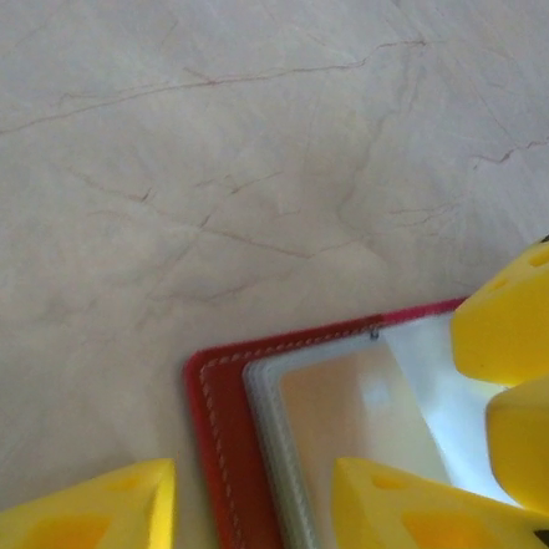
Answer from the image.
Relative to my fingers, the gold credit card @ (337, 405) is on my right.
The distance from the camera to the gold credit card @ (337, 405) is eleven centimetres.
